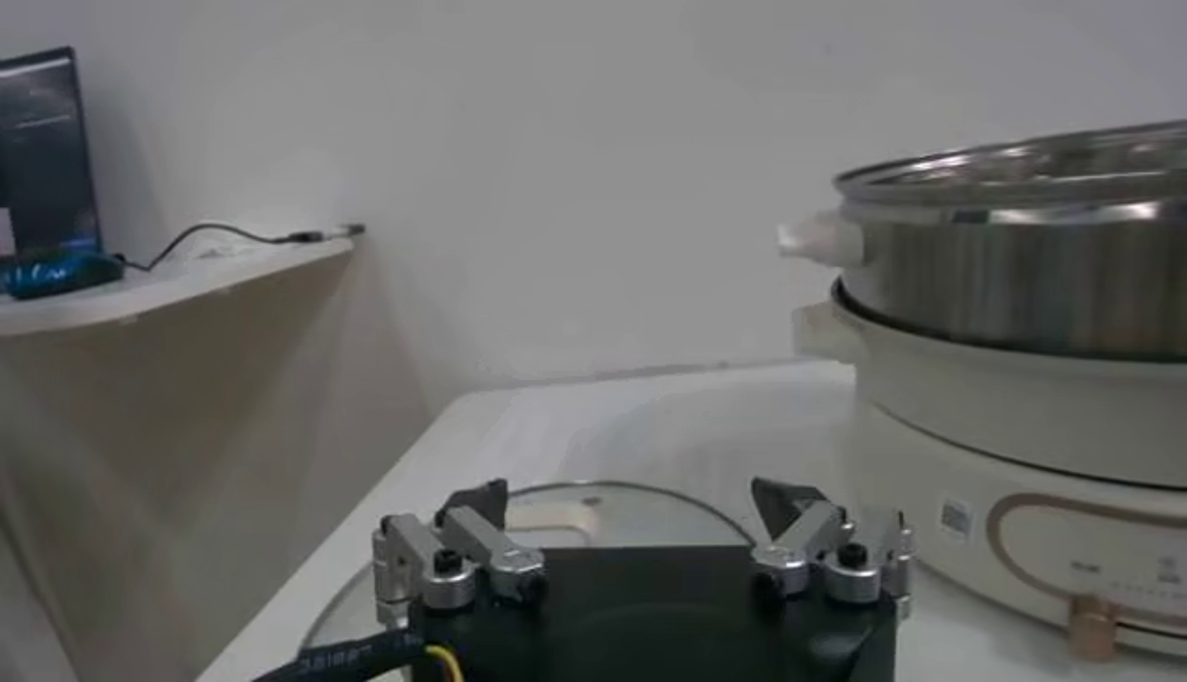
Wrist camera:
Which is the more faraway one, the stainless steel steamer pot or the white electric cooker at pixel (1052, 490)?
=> the white electric cooker
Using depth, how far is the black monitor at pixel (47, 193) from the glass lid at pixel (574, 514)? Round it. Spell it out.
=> seventy-six centimetres
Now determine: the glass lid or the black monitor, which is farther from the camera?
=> the black monitor
